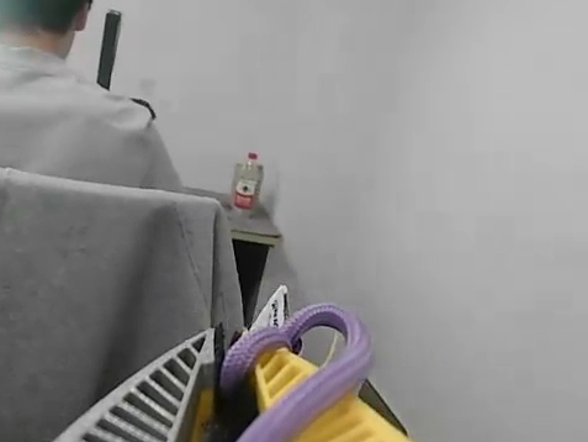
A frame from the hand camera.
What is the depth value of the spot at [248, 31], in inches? 81.3in
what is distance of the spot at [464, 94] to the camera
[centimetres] 143.5cm
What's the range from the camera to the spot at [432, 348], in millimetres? 1399mm
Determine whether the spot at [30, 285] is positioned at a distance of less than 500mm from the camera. no
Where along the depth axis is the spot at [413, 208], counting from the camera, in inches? 63.0in
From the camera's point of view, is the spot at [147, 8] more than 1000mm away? yes
